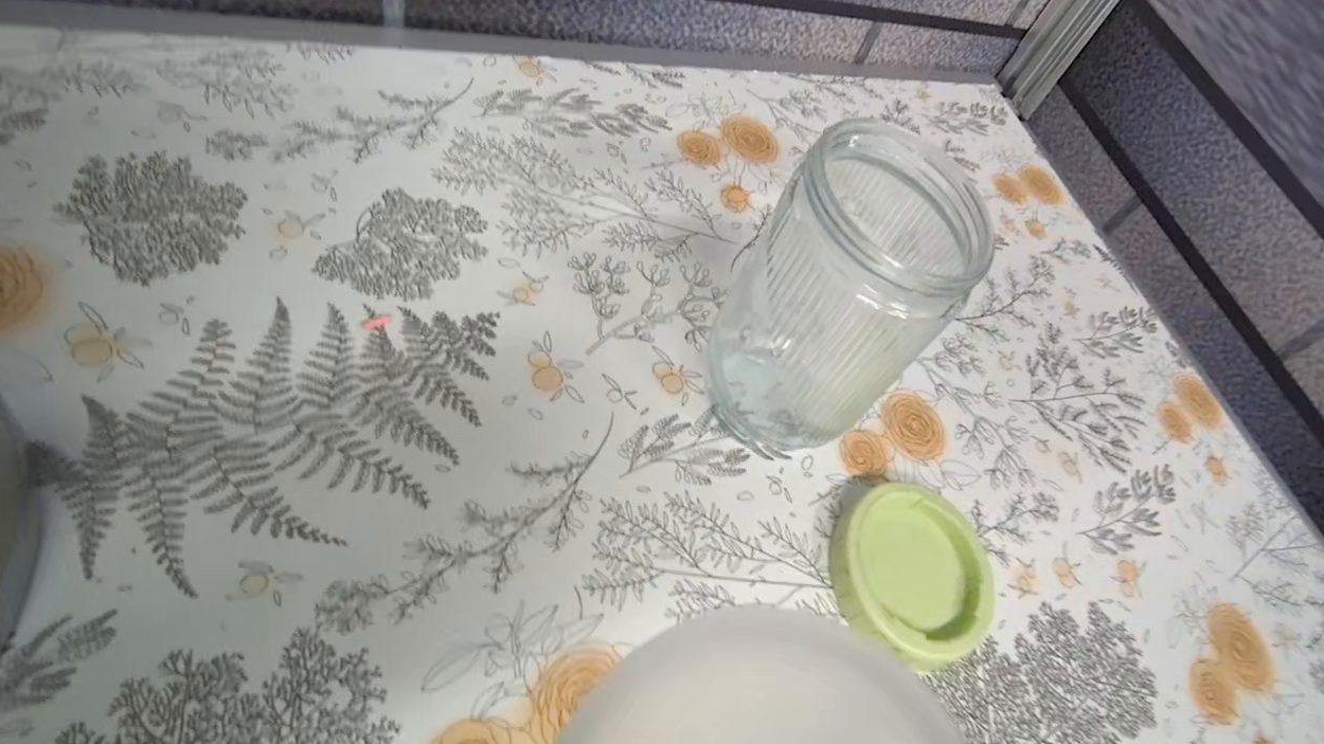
Should the pale green lid go down or up in the frame in order to reach the jar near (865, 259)? Format: JSON
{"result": "up"}
Is the width of the jar over 0.04 meters? Format: JSON
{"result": true}
